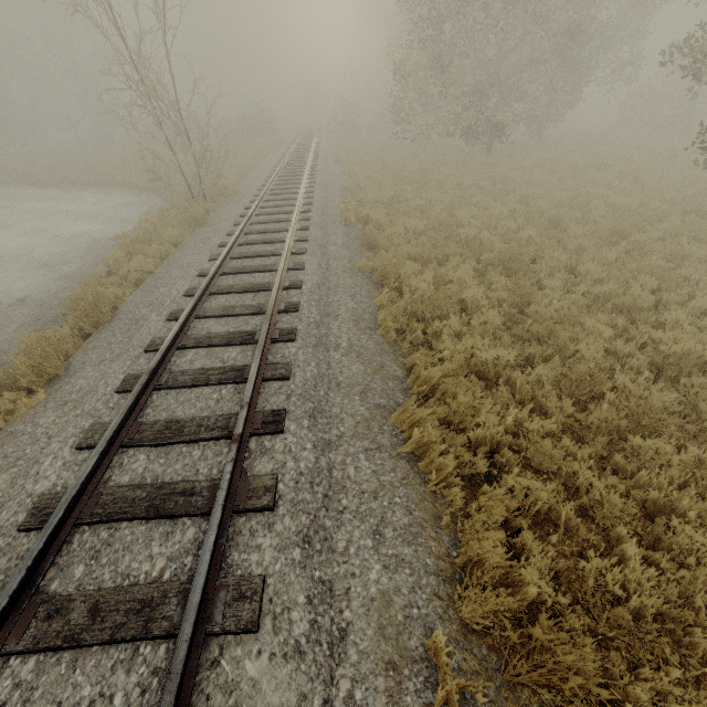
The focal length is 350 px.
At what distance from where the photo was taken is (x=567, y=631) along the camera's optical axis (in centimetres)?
310

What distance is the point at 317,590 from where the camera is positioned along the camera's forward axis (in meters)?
3.02

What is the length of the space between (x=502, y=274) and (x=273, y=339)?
6068 millimetres

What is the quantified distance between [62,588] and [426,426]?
384cm

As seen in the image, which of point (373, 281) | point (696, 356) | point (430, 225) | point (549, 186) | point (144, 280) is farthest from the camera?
point (549, 186)

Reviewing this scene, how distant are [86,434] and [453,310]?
20.5 feet

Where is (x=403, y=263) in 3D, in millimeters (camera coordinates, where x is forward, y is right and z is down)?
(9164, 1303, -2334)

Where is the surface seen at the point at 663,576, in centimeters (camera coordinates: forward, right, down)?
(317, 278, 200)

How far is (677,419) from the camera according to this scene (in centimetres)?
477

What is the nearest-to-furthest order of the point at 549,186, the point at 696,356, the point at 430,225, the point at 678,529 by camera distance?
the point at 678,529 → the point at 696,356 → the point at 430,225 → the point at 549,186

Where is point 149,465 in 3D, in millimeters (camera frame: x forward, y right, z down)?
(4039, -2329, 1281)

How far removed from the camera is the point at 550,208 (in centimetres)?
1177

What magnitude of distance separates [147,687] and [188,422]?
2553 mm

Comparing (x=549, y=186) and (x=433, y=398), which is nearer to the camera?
(x=433, y=398)

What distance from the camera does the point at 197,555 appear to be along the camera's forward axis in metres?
3.22

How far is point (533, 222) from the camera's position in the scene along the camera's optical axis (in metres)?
10.8

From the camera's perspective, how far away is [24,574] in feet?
9.66

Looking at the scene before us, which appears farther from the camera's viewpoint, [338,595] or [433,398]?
[433,398]

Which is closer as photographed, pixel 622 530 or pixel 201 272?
pixel 622 530

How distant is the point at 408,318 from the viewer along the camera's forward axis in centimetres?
755

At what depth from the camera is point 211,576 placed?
118 inches

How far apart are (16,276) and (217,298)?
8.45 m
